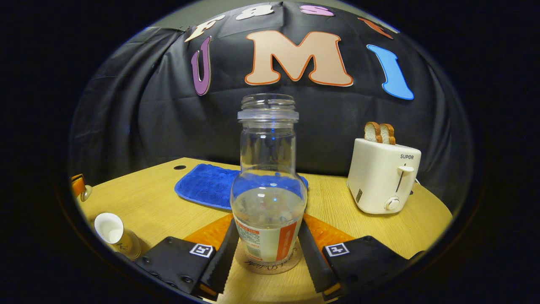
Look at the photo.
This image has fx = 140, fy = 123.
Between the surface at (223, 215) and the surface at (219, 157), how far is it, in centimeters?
39.5 cm

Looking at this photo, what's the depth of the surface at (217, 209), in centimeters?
24.7 cm

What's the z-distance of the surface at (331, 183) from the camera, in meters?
0.402 m

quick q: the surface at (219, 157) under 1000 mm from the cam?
Yes

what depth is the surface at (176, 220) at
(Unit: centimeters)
18.6 cm

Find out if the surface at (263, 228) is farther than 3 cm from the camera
Yes

